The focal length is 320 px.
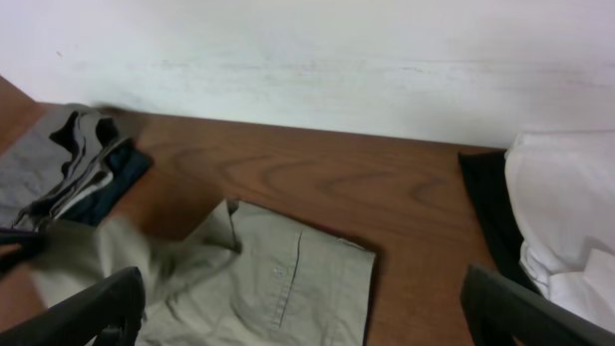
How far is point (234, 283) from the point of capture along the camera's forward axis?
46.6 cm

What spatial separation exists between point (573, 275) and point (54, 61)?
951 mm

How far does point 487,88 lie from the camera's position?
0.391 meters

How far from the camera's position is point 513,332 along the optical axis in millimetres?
74

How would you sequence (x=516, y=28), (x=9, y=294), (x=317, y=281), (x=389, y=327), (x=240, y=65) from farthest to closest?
(x=9, y=294), (x=240, y=65), (x=317, y=281), (x=389, y=327), (x=516, y=28)

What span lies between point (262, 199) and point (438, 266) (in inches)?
10.92

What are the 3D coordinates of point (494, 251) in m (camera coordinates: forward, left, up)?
(0.398, -0.229, -0.096)

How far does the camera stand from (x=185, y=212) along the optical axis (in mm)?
557

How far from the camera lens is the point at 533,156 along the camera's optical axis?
0.417 meters

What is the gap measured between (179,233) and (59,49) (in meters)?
0.459

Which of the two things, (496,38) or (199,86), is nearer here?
(496,38)

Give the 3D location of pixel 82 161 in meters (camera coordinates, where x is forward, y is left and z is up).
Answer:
(0.614, 0.439, 0.023)

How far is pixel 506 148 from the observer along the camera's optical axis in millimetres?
469

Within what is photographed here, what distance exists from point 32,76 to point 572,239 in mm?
1102

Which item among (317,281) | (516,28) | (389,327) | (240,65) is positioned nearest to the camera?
(516,28)

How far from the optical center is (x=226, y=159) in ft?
1.967

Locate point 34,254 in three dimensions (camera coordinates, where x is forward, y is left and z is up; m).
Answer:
(0.391, 0.340, -0.102)

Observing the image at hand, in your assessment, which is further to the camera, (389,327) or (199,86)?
(199,86)

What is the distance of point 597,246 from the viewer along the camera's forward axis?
1.152 ft

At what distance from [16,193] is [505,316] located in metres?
0.799

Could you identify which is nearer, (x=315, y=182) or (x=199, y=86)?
(x=315, y=182)

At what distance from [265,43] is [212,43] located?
9.1cm

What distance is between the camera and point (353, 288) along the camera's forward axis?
421 mm
